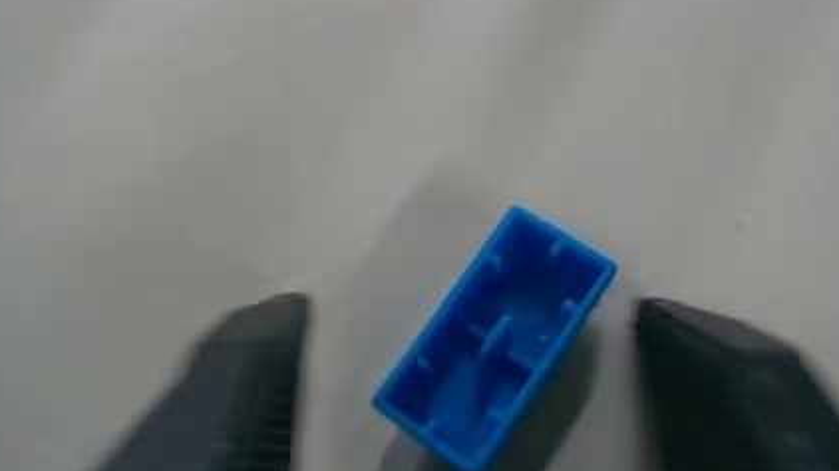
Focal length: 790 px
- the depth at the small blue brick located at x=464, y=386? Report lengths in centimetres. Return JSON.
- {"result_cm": 10.4}
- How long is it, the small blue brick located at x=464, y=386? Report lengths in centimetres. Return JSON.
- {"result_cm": 3.3}
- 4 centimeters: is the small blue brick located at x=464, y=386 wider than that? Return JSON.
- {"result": false}
